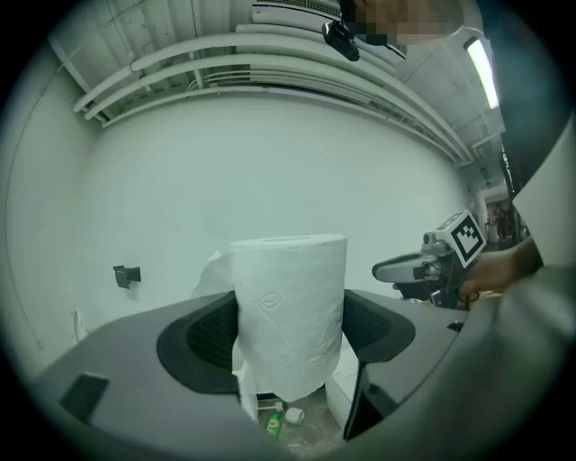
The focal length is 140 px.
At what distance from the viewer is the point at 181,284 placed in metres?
0.684

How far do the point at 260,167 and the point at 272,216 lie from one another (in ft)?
1.157

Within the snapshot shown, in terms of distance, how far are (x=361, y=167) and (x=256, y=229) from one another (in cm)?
97.5

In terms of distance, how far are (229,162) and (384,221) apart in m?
1.260

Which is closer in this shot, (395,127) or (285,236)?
(285,236)

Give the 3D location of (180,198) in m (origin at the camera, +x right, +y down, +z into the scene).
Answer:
(-0.704, -0.207, 0.741)

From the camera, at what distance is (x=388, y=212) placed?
99.4 centimetres

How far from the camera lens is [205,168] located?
792mm

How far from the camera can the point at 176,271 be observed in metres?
0.688

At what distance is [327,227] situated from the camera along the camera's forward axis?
879 mm

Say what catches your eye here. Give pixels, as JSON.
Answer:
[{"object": "roll", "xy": [291, 306]}]

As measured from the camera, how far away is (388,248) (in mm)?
954

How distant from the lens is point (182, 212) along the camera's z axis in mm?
734

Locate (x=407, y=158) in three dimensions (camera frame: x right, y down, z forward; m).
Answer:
(1.381, -0.838, 1.166)

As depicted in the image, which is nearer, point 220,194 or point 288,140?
point 220,194

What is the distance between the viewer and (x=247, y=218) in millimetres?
801

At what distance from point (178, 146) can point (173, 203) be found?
1.571 ft

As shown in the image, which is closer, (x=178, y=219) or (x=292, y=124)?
(x=178, y=219)
